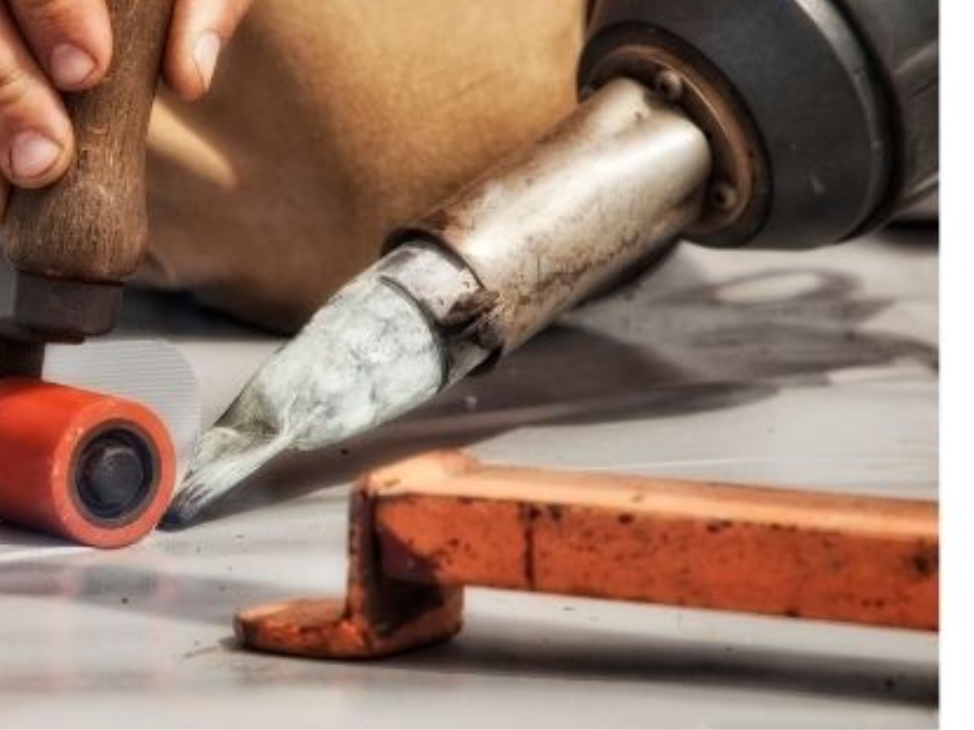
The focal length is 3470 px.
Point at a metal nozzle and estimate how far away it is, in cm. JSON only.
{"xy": [573, 210], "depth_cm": 80.9}
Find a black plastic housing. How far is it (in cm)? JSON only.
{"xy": [792, 36], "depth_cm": 80.5}
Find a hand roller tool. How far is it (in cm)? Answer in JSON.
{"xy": [99, 195], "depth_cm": 73.6}
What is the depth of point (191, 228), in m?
0.987
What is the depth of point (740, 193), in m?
0.830
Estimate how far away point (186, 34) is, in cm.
74.8
